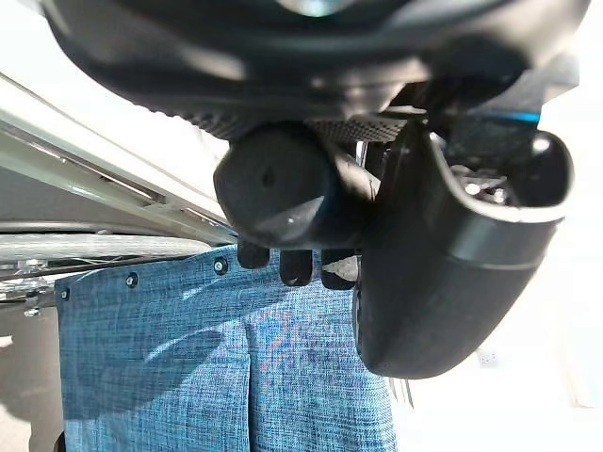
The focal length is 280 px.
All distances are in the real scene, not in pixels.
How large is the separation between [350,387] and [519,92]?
184mm

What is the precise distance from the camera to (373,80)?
0.05m

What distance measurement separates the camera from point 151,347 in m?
0.25

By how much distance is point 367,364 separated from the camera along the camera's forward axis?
0.08 m

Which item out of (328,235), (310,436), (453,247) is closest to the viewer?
(453,247)

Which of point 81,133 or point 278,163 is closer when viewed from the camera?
point 278,163

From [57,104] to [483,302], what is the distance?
0.18 meters

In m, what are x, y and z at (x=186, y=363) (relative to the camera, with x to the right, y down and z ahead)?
(-0.105, 0.101, 0.231)

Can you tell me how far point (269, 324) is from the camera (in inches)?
8.46

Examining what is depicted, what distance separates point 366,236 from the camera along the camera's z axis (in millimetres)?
79

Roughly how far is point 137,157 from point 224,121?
12.9cm

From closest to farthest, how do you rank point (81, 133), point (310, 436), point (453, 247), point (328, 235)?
1. point (453, 247)
2. point (328, 235)
3. point (81, 133)
4. point (310, 436)

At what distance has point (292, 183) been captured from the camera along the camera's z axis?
2.79 inches

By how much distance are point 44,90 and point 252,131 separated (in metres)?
0.12

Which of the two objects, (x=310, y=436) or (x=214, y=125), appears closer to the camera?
(x=214, y=125)

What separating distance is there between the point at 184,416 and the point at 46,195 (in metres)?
0.18

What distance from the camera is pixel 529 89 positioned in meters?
0.05

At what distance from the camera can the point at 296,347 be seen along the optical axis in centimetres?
20.3

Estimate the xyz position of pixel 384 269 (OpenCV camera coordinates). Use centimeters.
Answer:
(1.6, 0.8, 6.9)

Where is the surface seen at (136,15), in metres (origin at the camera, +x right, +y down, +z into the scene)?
(-0.026, -0.032, 0.041)

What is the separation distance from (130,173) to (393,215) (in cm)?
15.6

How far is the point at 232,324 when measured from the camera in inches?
8.89
